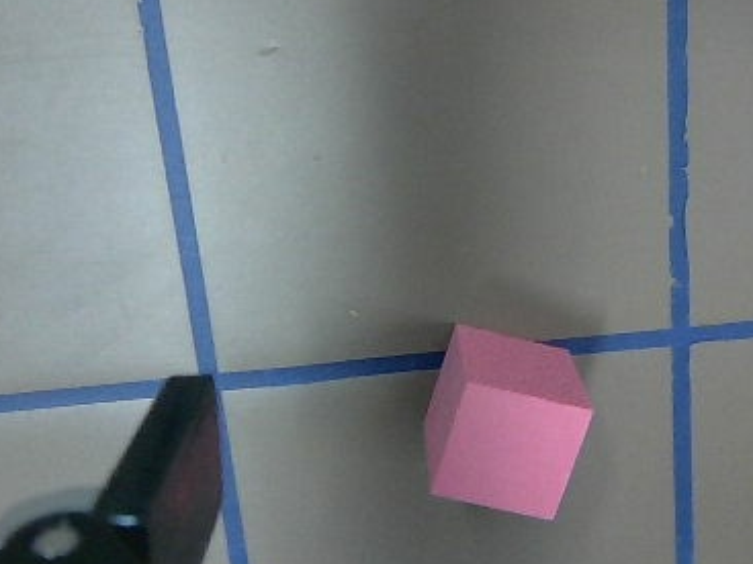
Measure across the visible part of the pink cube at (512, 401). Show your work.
Real size ~ 7.8 cm
Edges: (487, 505), (527, 342)
Size in pixels = sqrt((527 - 487)**2 + (505 - 342)**2) = 168 px
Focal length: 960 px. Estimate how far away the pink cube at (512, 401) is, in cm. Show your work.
Depth = focal length * real size / size in pixels = 960 * 7.8 / 168 = 44.6 cm
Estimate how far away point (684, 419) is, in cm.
49.3
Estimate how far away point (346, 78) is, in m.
0.451
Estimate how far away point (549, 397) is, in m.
0.426
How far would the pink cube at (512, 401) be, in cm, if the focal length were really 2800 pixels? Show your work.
Depth = focal length * real size / size in pixels = 2800 * 7.8 / 168 = 130.0 cm
